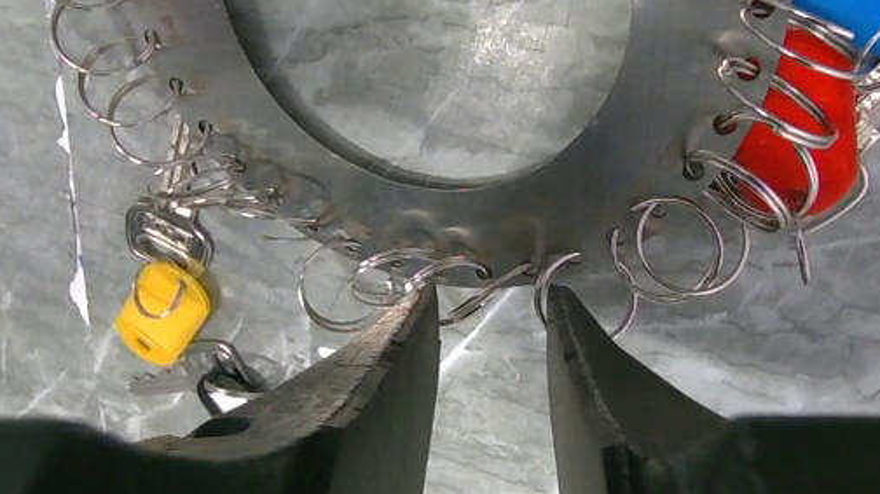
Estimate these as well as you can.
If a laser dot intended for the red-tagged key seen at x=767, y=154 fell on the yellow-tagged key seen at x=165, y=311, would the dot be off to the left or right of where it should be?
left

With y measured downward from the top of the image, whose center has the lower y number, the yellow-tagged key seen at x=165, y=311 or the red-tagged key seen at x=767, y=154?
the red-tagged key

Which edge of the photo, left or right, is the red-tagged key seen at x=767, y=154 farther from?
left

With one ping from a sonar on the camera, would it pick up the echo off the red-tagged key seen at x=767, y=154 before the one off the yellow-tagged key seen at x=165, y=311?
yes

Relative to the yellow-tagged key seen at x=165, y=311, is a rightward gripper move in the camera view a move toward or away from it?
away from

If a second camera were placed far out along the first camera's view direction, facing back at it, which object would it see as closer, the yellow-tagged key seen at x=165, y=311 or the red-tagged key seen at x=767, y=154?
the yellow-tagged key

